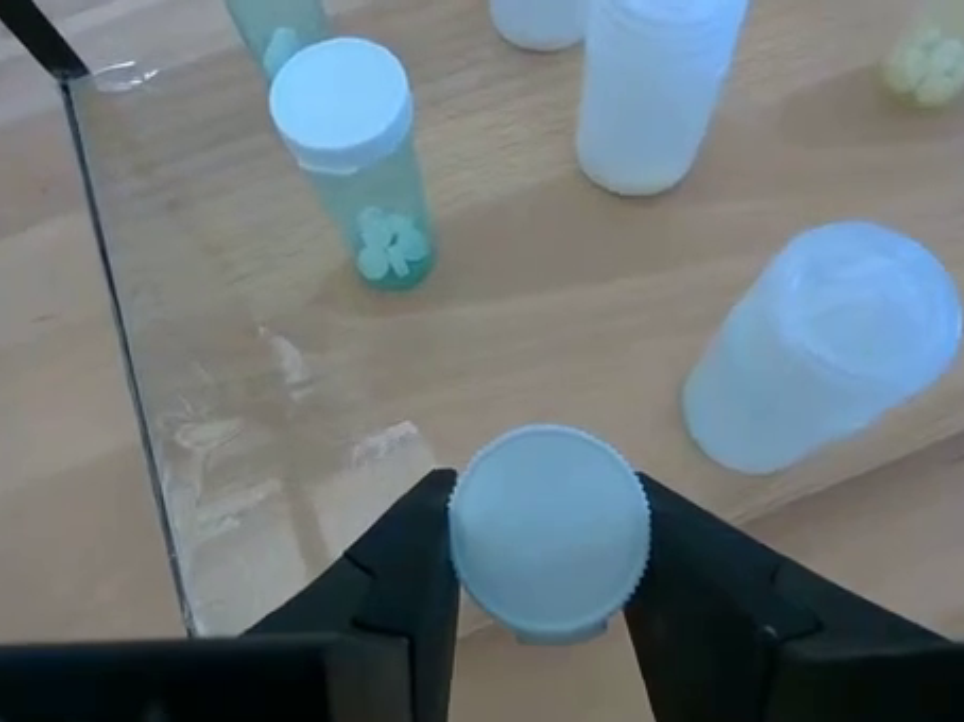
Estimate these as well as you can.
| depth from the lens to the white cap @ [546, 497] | 9 cm |
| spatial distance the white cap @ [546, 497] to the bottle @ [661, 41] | 10 cm |
